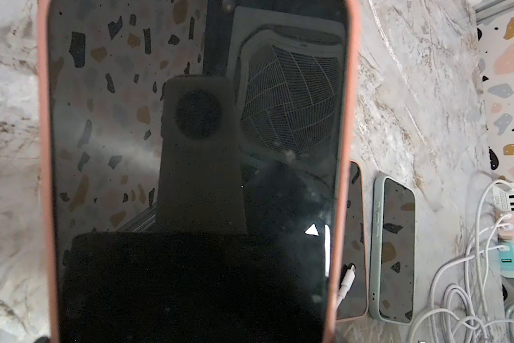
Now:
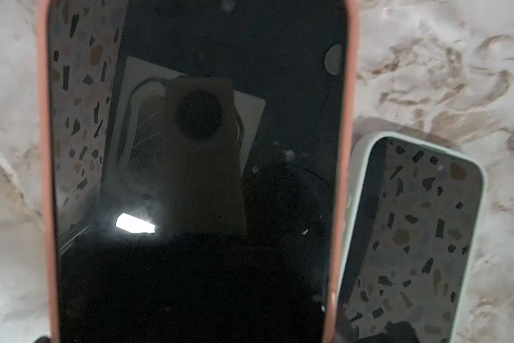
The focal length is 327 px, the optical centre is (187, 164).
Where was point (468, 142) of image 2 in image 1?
hidden
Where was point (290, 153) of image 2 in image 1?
moved
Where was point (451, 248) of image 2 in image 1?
hidden
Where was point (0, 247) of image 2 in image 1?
out of view
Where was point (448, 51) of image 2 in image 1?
hidden
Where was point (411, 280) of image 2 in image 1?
hidden
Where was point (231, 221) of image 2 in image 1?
moved
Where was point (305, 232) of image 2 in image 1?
moved
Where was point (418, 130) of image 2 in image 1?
hidden
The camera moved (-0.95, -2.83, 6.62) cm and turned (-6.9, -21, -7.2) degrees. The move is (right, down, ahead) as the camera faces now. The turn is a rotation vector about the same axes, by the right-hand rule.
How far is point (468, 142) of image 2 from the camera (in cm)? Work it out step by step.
In image 1: hidden, so can't triangulate
Depth by eye: about 17.8 cm
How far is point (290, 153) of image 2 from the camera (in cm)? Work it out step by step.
In image 1: it moved, so can't triangulate
Depth by eye: about 7.6 cm
